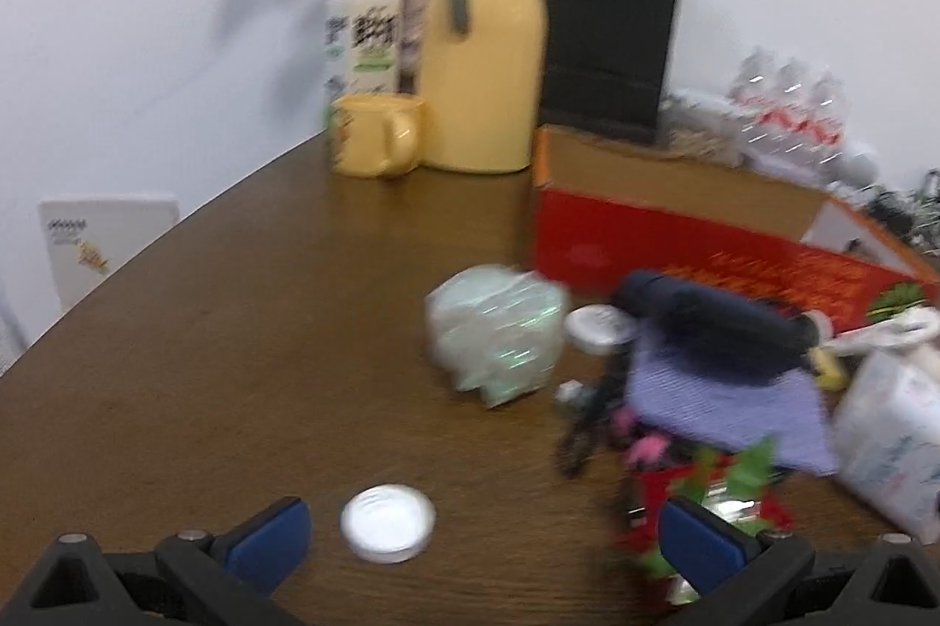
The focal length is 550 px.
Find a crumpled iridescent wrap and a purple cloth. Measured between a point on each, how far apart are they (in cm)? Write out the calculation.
Crumpled iridescent wrap: at (496, 331), depth ≈ 23.1 cm
Purple cloth: at (724, 411), depth ≈ 22.0 cm
Offset across the image ≈ 10.3 cm
Depth offset = 23.1 − 22.0 = 1.1 cm
Total distance = √(offset across the image² + depth offset²) = √(10.3² + 1.1²) = 10.4 cm
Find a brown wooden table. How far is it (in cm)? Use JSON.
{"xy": [218, 345], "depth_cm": 27.8}
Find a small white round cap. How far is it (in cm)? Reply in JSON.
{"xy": [387, 524], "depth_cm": 18.8}
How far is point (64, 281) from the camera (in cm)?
100.3
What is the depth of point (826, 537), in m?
0.206
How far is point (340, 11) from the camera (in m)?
0.547
